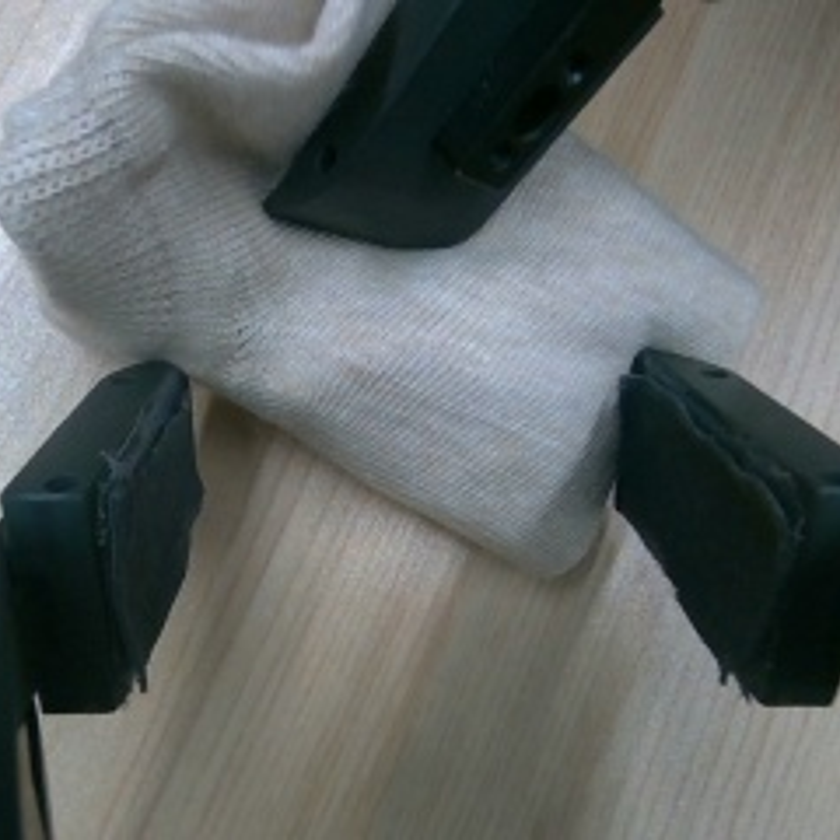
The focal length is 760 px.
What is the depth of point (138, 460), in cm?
7.2
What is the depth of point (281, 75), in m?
0.079
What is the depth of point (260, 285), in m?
0.086
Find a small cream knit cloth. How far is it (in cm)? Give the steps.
Pixel: (435, 369)
Edges: (78, 54), (610, 447)
Apparent span = sqrt((610 - 78)**2 + (447 - 54)**2) = 661 px
True span ~ 7.1 cm
Distance from the camera = focal length * true span / apparent span = 760 * 7.1 / 661 = 8.2 cm
